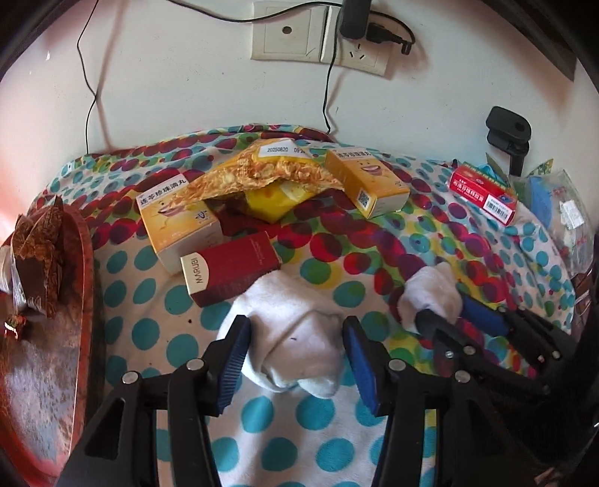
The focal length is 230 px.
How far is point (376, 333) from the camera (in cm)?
15.2
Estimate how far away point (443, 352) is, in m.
0.109
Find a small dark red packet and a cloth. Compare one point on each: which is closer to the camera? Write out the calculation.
Small dark red packet: at (219, 272), depth ~ 13.7 cm
Cloth: at (296, 347), depth ~ 10.5 cm
Comparison: 10.5 < 13.7
Answer: cloth
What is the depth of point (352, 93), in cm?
24.1
